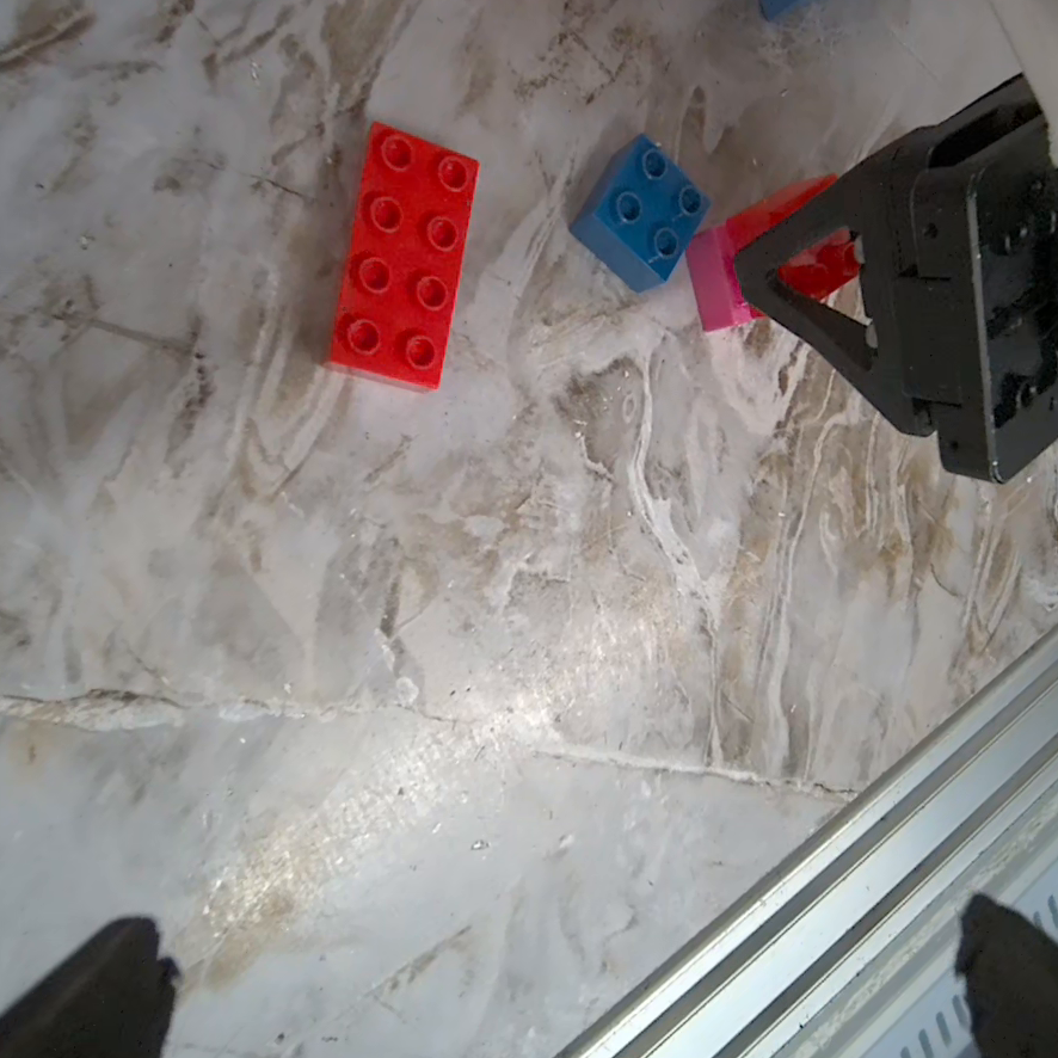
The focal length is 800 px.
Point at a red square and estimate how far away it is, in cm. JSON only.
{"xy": [413, 208], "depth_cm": 22.7}
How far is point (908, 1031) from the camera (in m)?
0.34
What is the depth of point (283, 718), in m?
0.24
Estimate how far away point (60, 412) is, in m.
0.21
